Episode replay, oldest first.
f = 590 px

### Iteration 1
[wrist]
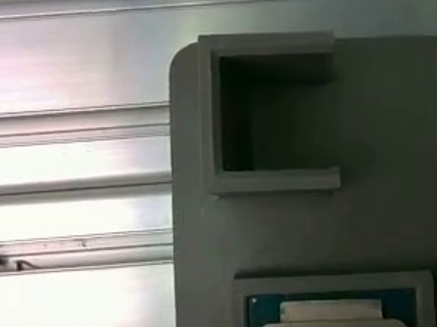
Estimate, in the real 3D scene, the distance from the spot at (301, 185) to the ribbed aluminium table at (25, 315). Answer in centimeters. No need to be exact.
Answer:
I get 10 cm.
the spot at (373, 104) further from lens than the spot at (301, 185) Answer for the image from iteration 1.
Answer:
yes
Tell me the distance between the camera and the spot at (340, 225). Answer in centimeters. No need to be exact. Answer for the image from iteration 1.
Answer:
It's about 17 cm away.

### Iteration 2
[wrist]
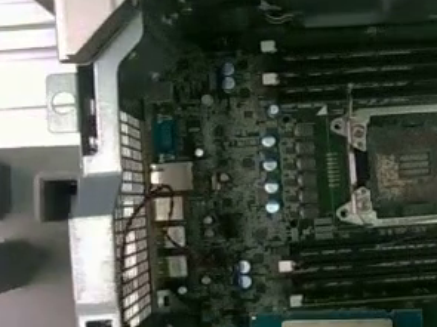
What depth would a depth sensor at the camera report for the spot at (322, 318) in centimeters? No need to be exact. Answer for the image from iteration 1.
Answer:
It's 16 cm away.

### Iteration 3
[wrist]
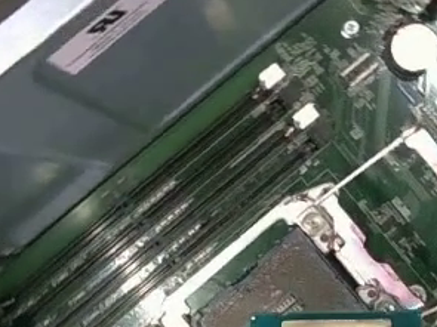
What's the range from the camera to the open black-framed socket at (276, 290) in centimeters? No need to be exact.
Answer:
Estimated at 24 cm.
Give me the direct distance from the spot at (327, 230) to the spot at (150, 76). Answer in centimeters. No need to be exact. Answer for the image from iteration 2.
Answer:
About 15 cm apart.

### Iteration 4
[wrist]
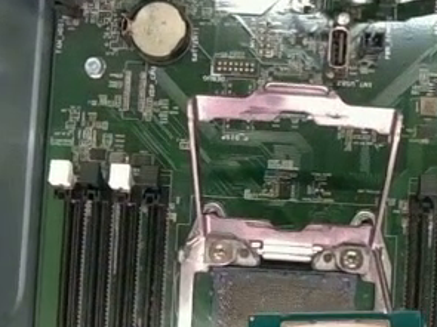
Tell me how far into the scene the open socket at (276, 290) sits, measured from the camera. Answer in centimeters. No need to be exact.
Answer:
Around 21 cm.
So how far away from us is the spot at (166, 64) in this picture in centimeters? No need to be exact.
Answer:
The spot at (166, 64) sits about 22 cm away.
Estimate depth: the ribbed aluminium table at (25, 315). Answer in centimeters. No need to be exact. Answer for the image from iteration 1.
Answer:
Estimated at 19 cm.

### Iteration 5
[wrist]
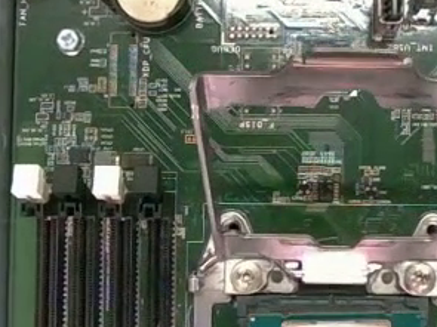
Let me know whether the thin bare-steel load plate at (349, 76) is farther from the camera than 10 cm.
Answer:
yes
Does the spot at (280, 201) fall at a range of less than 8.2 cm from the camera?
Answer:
no
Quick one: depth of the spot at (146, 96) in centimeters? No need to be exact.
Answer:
17 cm or so.

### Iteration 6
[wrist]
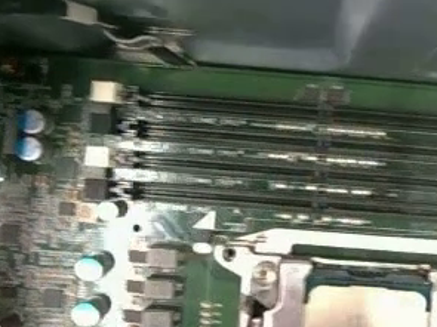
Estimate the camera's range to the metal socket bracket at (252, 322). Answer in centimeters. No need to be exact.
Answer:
Its depth is about 20 cm.
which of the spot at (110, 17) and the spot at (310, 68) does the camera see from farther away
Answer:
The spot at (310, 68) lies farther out.
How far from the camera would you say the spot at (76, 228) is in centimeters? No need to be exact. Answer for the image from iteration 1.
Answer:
Somewhere near 19 cm.
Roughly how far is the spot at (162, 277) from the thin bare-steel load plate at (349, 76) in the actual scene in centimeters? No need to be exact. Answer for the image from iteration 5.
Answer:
They're about 8 cm apart.
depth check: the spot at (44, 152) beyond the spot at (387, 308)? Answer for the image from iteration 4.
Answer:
yes
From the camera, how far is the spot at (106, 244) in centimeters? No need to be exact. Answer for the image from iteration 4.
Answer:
Somewhere near 22 cm.
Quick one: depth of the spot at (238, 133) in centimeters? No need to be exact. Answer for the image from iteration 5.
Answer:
17 cm, roughly.
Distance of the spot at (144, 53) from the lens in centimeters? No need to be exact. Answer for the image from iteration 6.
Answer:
Roughly 20 cm.
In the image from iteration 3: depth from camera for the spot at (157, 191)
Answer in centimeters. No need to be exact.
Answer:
25 cm.
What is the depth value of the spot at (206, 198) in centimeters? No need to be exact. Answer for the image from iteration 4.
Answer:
About 22 cm.
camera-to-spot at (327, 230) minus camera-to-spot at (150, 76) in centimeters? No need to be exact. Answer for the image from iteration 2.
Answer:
Looks like 6 cm.
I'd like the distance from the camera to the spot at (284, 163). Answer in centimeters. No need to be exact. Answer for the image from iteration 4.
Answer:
I'd say 21 cm.
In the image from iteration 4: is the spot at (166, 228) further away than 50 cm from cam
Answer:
no
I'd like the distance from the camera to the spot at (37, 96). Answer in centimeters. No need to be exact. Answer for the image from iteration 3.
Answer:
About 14 cm.
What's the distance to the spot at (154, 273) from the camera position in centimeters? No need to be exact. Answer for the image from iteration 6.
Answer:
21 cm from the camera.
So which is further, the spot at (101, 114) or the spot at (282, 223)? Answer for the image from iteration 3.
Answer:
The spot at (282, 223) is more distant.
